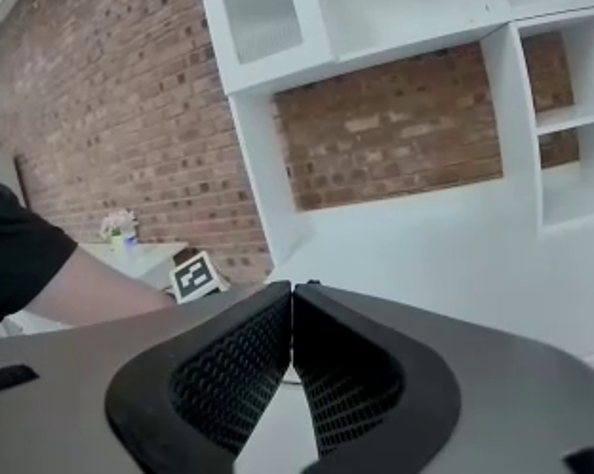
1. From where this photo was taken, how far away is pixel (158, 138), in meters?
1.161 meters
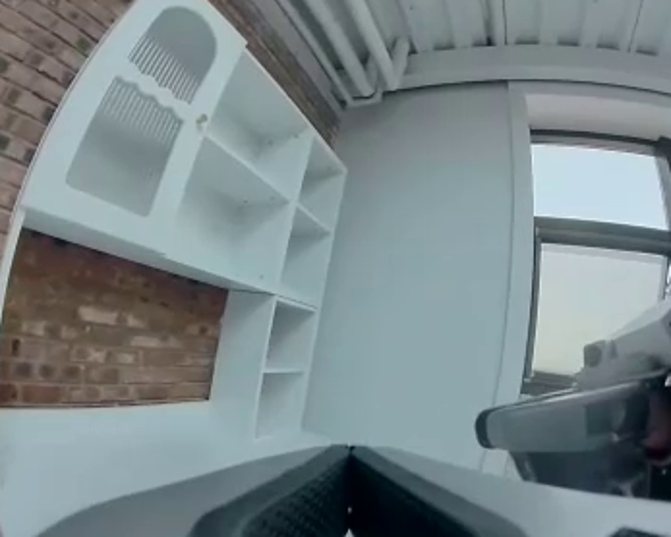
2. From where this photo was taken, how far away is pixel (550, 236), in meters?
1.368 meters
